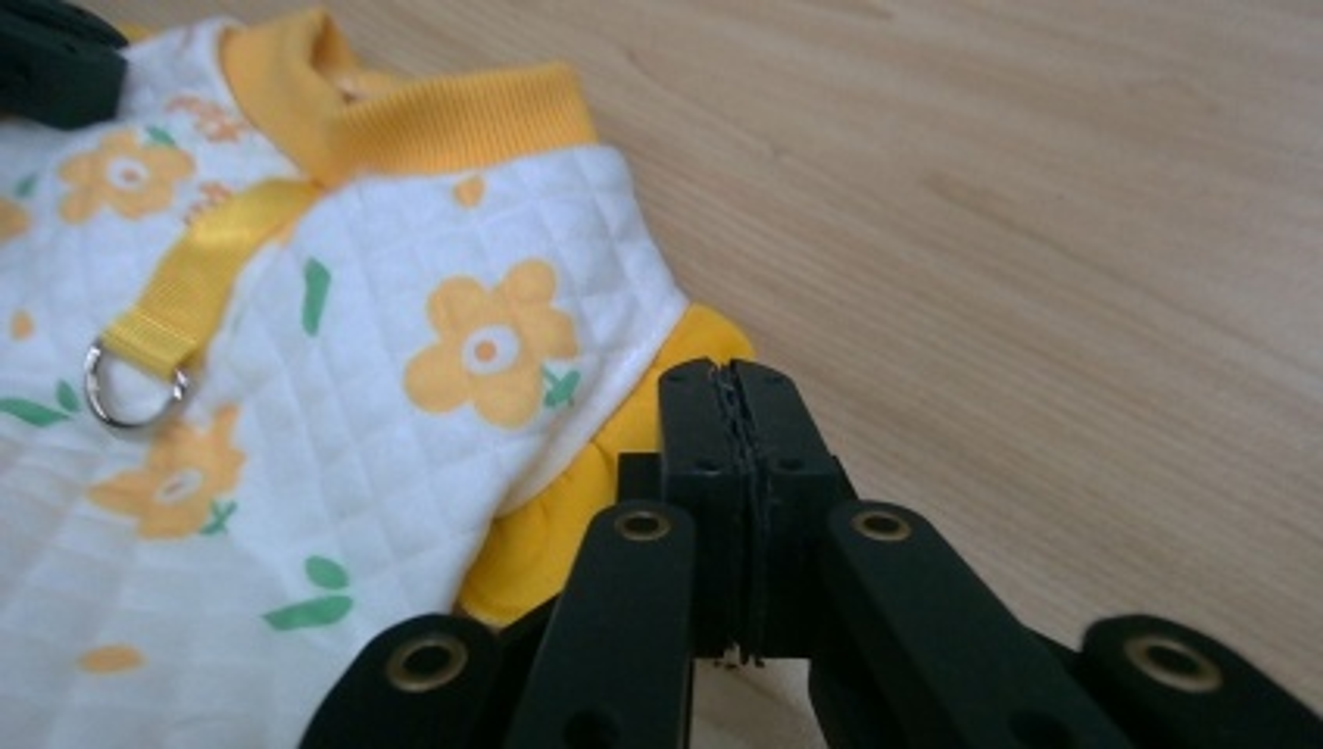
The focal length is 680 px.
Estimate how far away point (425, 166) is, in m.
0.134
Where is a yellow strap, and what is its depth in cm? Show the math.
Pixel: (157, 335)
Edge pixels: (137, 363), (276, 183)
Size in the image = sqrt((276 - 137)**2 + (363 - 183)**2) = 227 px
Physical size ~ 4.6 cm
Depth = focal length * physical size / size in the image = 680 * 4.6 / 227 = 13.8 cm
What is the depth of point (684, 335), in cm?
11.5
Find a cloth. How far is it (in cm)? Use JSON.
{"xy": [429, 366], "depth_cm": 11.3}
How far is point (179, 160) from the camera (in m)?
0.149
